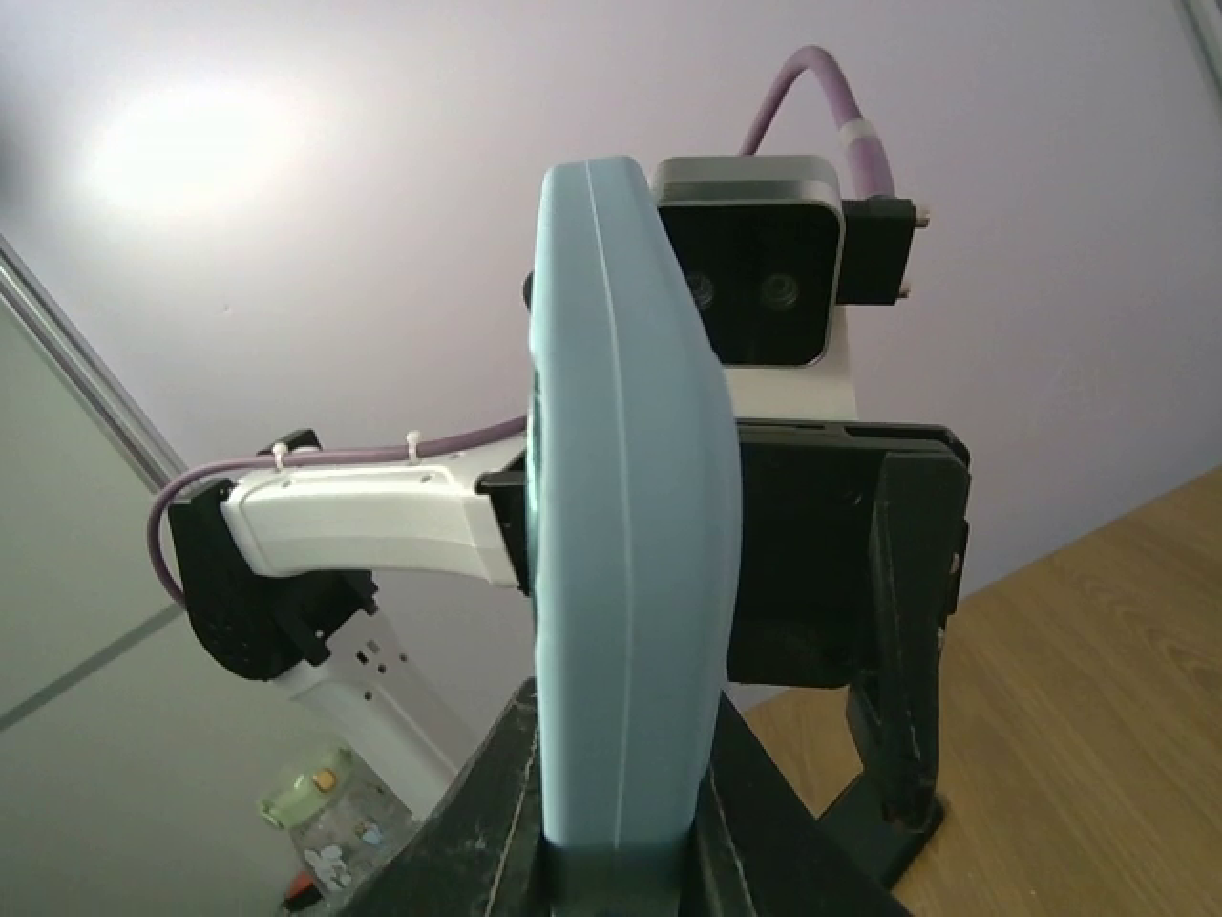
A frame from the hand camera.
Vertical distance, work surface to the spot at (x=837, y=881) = 381 mm
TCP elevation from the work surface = 379 mm
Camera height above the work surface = 426 mm
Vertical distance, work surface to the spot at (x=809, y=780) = 0 mm
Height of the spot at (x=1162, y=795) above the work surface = 0 mm
